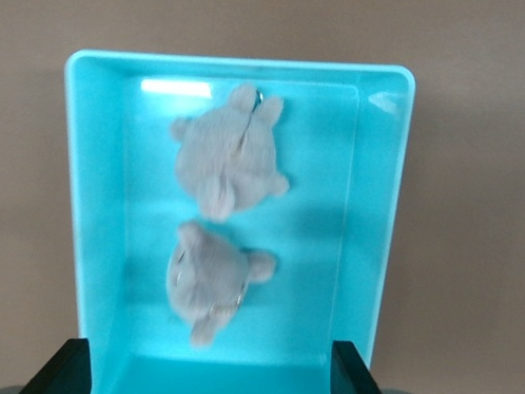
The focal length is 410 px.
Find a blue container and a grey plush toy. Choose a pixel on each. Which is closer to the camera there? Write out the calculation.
Blue container: at (255, 389), depth ~ 41.9 cm
Grey plush toy: at (225, 167), depth ~ 32.0 cm
Comparison: 32.0 < 41.9
Closer: grey plush toy
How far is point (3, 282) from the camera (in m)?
0.428
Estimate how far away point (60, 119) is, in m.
0.383
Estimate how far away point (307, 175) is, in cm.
39.4
